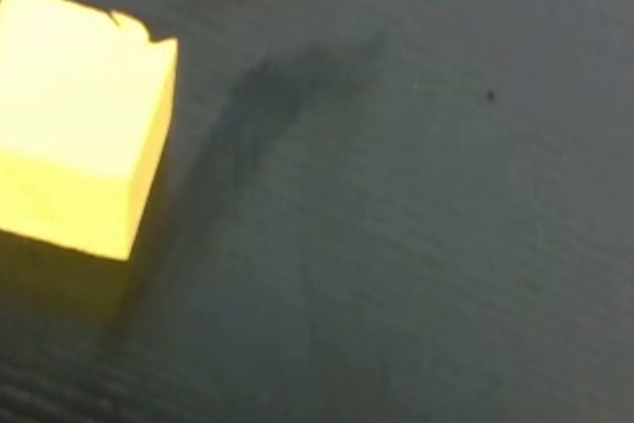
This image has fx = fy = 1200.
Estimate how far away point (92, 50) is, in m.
0.24
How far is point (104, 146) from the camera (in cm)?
23.4
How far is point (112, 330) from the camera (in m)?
0.25
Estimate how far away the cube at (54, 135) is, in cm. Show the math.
Actual size ≈ 4.9 cm
Opposite edges: (27, 235), (90, 8)
Apparent size = √((90 - 27)² + (235 - 8)²) = 236 px
Depth = focal length · actual size / apparent size = 1200 · 4.9 / 236 = 24.9 cm
